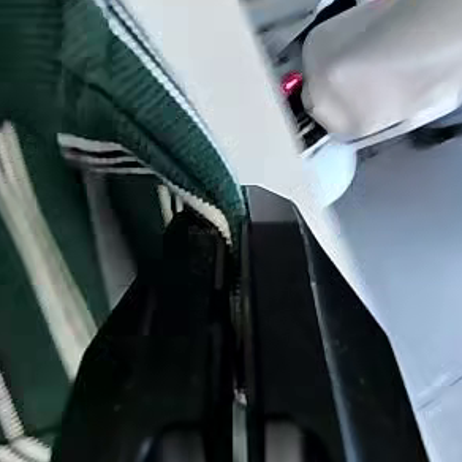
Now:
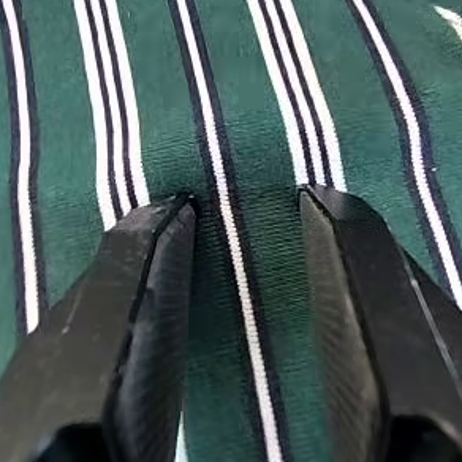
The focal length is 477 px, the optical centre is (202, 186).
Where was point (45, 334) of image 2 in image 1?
on the gripper
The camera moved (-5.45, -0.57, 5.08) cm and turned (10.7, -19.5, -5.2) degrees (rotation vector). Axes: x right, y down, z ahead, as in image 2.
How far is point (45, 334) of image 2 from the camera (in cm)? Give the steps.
Match in image 1: it moves with the camera, so can't triangulate
Estimated depth ≈ 6.3 cm
